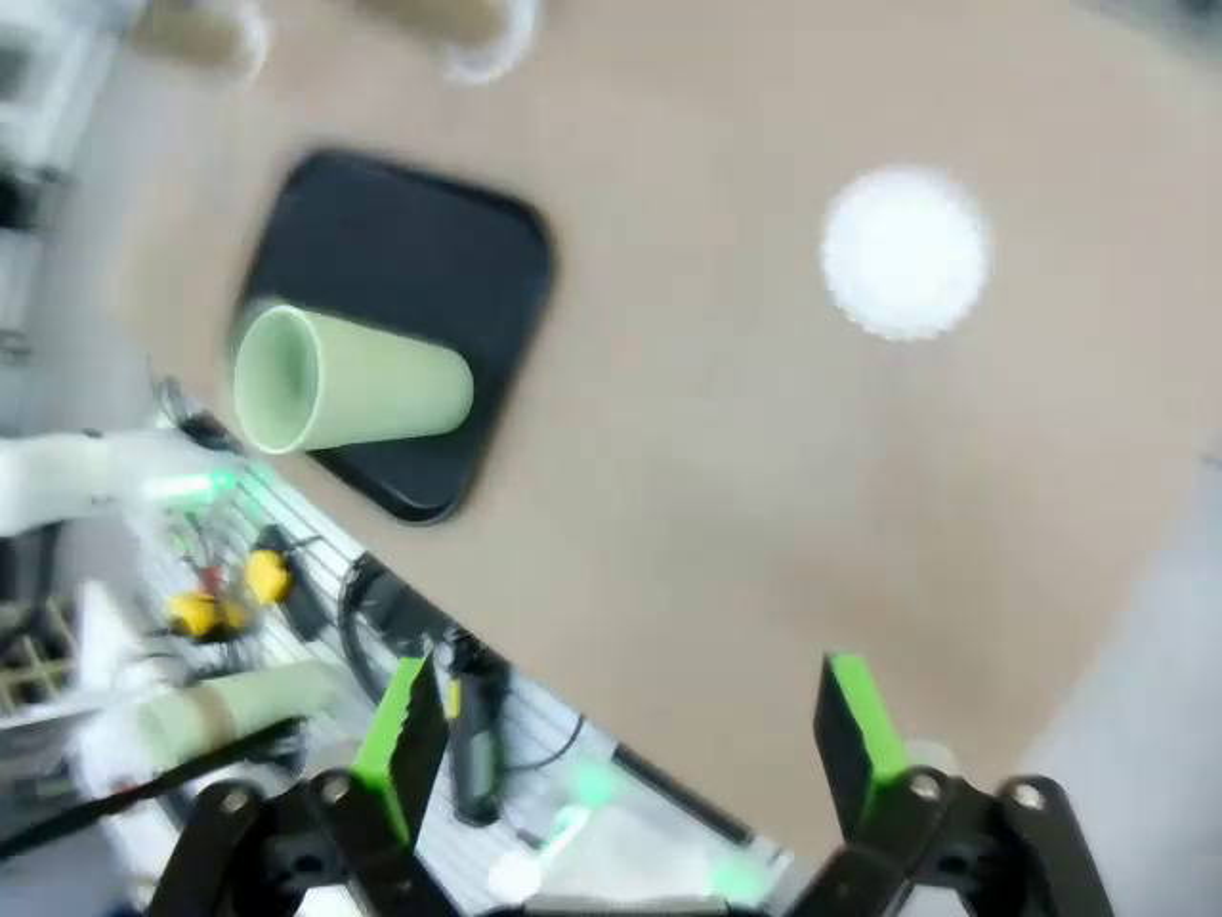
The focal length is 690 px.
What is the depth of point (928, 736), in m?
0.38
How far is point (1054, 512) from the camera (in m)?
0.34
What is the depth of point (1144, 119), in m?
0.29
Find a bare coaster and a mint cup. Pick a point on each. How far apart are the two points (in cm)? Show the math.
Bare coaster: at (907, 253), depth ≈ 36.9 cm
Mint cup: at (354, 379), depth ≈ 37.6 cm
Gap across the image ≈ 33.3 cm
Depth gap = 37.6 - 36.9 = 0.7 cm
Distance = √(gap across the image² + depth gap²) = √(33.3² + 0.7²) = 33.3 cm
